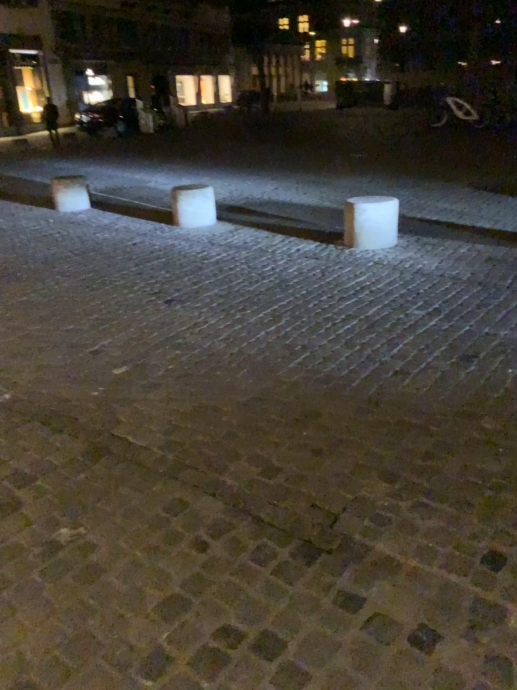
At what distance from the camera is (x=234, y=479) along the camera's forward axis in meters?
2.28

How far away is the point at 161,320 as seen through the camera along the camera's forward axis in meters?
3.84

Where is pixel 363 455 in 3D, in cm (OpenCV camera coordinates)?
(44, 49, 238)

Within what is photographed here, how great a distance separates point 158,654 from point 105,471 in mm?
927

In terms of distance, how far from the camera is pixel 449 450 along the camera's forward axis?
2.37 m

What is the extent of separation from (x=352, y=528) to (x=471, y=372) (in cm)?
133

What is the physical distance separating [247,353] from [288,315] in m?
0.62

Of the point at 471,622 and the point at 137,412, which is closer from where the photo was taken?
the point at 471,622

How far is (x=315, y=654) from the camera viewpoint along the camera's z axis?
1.54 m

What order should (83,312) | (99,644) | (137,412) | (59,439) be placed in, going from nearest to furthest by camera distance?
(99,644) < (59,439) < (137,412) < (83,312)

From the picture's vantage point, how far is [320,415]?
105 inches

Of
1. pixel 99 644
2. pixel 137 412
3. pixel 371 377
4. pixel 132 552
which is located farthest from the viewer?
pixel 371 377

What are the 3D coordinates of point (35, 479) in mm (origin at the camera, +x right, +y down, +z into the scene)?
(-901, 576, 2316)

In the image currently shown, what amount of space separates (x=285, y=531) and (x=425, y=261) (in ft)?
11.7

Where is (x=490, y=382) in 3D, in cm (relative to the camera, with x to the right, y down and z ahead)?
(116, 23, 285)

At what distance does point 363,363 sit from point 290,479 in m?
1.05

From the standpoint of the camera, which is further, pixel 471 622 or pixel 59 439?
pixel 59 439

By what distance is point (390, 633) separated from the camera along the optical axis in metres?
1.60

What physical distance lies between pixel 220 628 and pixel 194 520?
0.48 m

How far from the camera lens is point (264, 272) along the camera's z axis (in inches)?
188

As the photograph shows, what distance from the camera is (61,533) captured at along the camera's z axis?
2.01 m

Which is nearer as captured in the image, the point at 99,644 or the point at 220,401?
the point at 99,644

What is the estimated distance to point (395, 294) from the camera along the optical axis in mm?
4164
